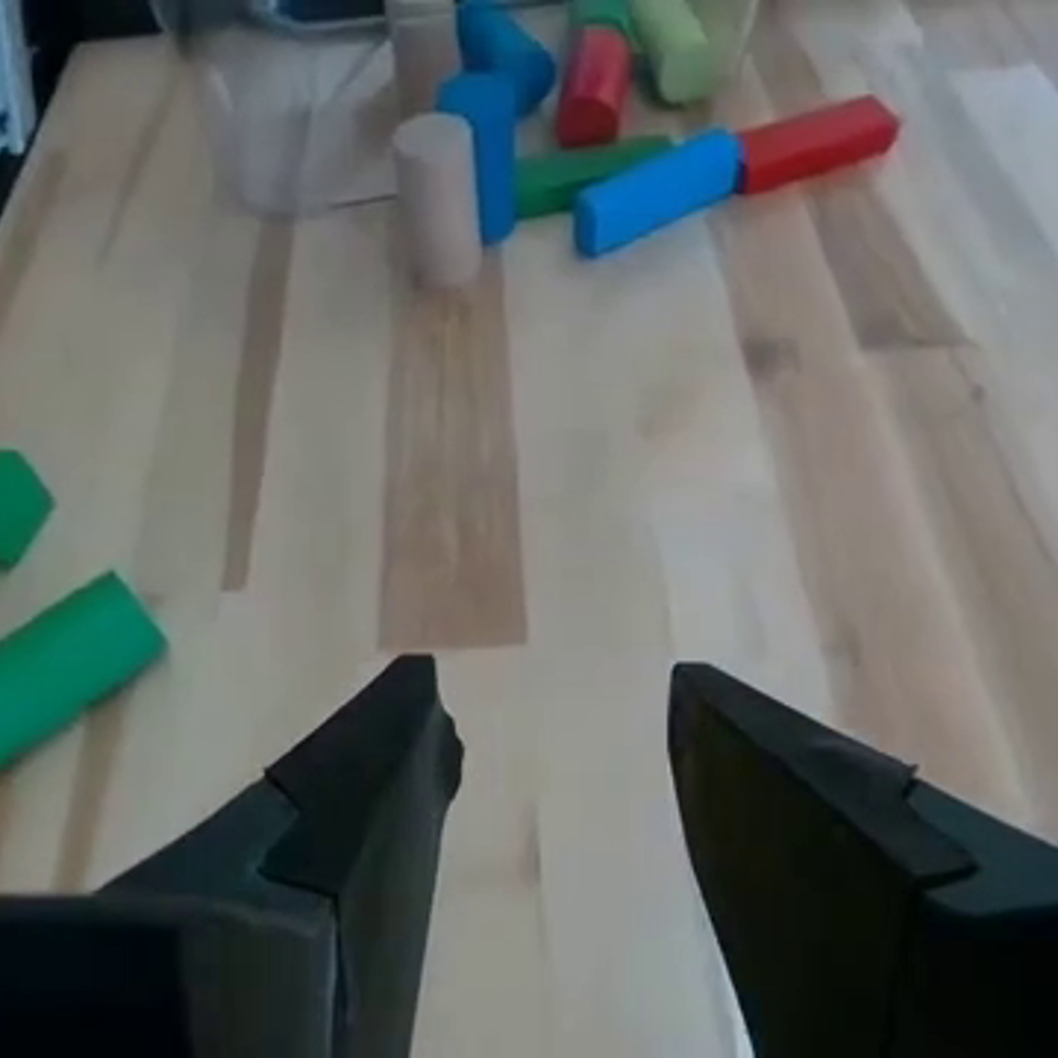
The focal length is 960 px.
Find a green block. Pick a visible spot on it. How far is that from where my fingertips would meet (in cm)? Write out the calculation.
Where the fingertips would meet: at (563, 700), depth ≈ 10.9 cm
Green block: at (16, 695), depth ≈ 26.6 cm
Forward = object depth - fingertip depth = 26.6 - 10.9 = 15.7 cm
Right of the fingertips ≈ -13.8 cm
Down from the fingertips ≈ 2.6 cm
Distance = √(forward² + right² + down²) = √(15.7² + (-13.8)² + 2.6²) = 21.1 cm
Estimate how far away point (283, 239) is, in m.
0.416
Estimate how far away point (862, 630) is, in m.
0.286
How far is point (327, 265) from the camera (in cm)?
40.3
